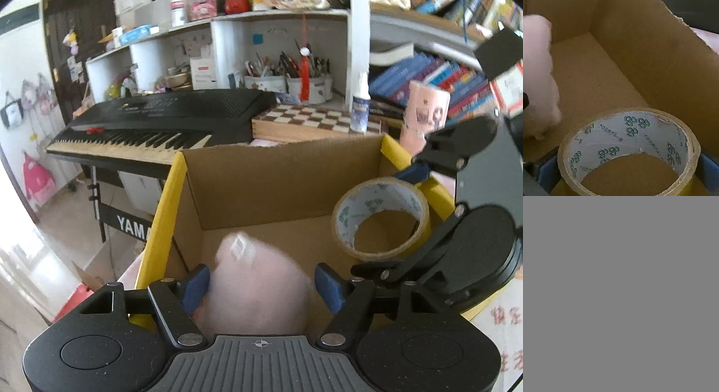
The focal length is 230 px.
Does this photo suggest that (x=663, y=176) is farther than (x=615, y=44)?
No

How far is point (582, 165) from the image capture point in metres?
0.15

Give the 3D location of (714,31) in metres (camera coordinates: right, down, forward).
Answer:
(0.179, -0.128, 0.423)

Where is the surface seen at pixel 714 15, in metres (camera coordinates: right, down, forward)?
(0.175, -0.154, 0.404)

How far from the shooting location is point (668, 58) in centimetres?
21.9

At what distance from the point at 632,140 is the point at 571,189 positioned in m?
0.07

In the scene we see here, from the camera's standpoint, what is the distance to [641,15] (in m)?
0.22

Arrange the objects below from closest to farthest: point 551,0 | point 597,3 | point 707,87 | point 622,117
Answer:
point 622,117 < point 707,87 < point 551,0 < point 597,3

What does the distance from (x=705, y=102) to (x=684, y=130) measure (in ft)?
0.26

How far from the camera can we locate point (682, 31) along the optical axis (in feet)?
0.64

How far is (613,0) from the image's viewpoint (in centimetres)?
24.5

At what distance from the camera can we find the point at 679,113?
23.6 centimetres

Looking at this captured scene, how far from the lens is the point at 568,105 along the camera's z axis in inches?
9.74

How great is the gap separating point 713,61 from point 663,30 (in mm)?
56

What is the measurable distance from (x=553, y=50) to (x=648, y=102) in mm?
130

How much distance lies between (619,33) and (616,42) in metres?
0.01

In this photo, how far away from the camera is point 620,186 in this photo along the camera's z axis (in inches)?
8.26

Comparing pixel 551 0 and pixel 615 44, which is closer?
pixel 551 0

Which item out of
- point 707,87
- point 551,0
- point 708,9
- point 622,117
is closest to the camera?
point 622,117

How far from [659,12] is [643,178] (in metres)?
0.16

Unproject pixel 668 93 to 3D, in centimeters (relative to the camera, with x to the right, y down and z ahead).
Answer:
(4.7, -0.5, 23.7)

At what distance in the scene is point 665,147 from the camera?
0.16 metres

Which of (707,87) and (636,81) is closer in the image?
(707,87)
